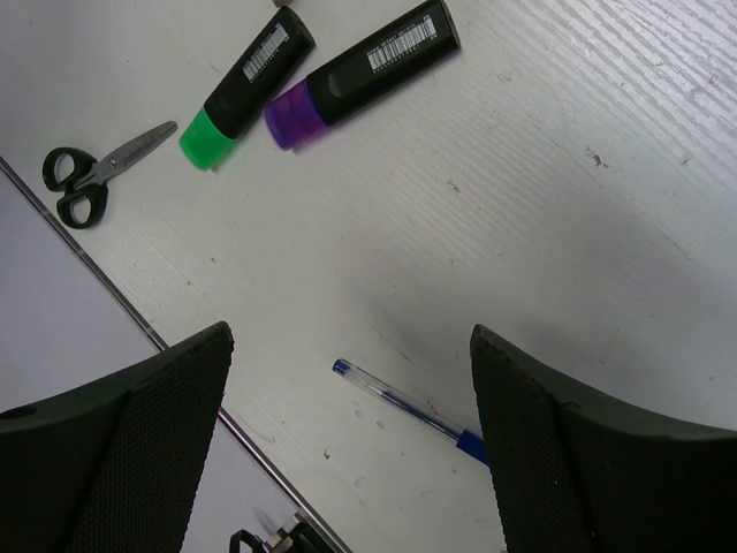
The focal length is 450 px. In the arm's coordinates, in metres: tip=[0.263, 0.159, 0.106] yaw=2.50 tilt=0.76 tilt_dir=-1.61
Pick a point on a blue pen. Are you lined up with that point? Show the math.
Blue pen: pixel (466, 440)
Where the gripper would land, going straight down: (446, 270)
Offset right in the image ≈ 0.018 m
Offset up in the image ≈ -0.093 m
Image right, in the arm's axes = (cos(yaw), sin(yaw)) = (cos(2.50), sin(2.50)) = (-0.801, 0.598)
Image up, in the arm's axes = (-sin(yaw), cos(yaw)) = (-0.598, -0.801)
Move = offset right × image right + offset up × image up = 0.018 × (-0.801, 0.598) + (-0.093) × (-0.598, -0.801) = (0.041, 0.085) m
New position = tip + move = (0.263, 0.159) + (0.041, 0.085) = (0.304, 0.244) m
Length of the move = √(0.041² + 0.085²) = 0.094 m
Lined up (within 0.02 m)? 0.094 ≥ 0.02, so no
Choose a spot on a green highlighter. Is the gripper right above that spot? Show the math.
Green highlighter: pixel (272, 58)
Where the gripper would land, going straight down: (446, 270)
Offset right in the image ≈ -0.095 m
Offset up in the image ≈ 0.105 m
Image right, in the arm's axes = (cos(yaw), sin(yaw)) = (cos(2.50), sin(2.50)) = (-0.801, 0.598)
Image up, in the arm's axes = (-sin(yaw), cos(yaw)) = (-0.598, -0.801)
Move = offset right × image right + offset up × image up = -0.095 × (-0.801, 0.598) + 0.105 × (-0.598, -0.801) = (0.013, -0.141) m
New position = tip + move = (0.263, 0.159) + (0.013, -0.141) = (0.276, 0.018) m
Length of the move = √(0.013² + (-0.141)²) = 0.142 m
Lined up (within 0.02 m)? 0.142 ≥ 0.02, so no
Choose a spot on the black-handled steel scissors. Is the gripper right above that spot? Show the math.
Black-handled steel scissors: pixel (85, 184)
Where the gripper would land, going straight down: (446, 270)
Offset right in the image ≈ -0.294 m
Offset up in the image ≈ 0.033 m
Image right, in the arm's axes = (cos(yaw), sin(yaw)) = (cos(2.50), sin(2.50)) = (-0.801, 0.598)
Image up, in the arm's axes = (-sin(yaw), cos(yaw)) = (-0.598, -0.801)
Move = offset right × image right + offset up × image up = -0.294 × (-0.801, 0.598) + 0.033 × (-0.598, -0.801) = (0.216, -0.202) m
New position = tip + move = (0.263, 0.159) + (0.216, -0.202) = (0.479, -0.043) m
Length of the move = √(0.216² + (-0.202)²) = 0.296 m
Lined up (within 0.02 m)? 0.296 ≥ 0.02, so no
